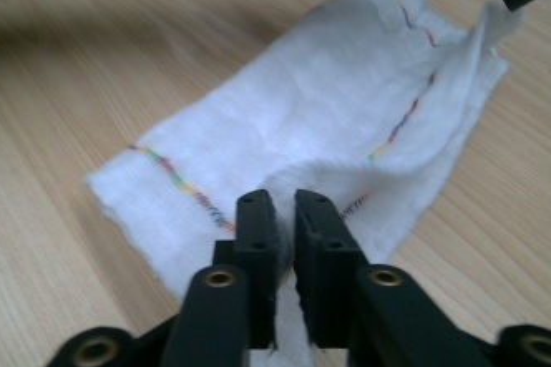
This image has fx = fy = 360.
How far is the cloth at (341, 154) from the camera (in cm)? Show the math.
Actual span ≈ 13.3 cm
Edge pixels: (265, 51), (403, 238)
Span in the image = √((403 - 265)² + (238 - 51)²) = 232 px
Depth = focal length × actual span / span in the image = 360 × 13.3 / 232 = 20.6 cm
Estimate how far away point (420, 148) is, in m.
0.198
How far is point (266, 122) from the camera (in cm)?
19.4
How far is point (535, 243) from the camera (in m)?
0.189
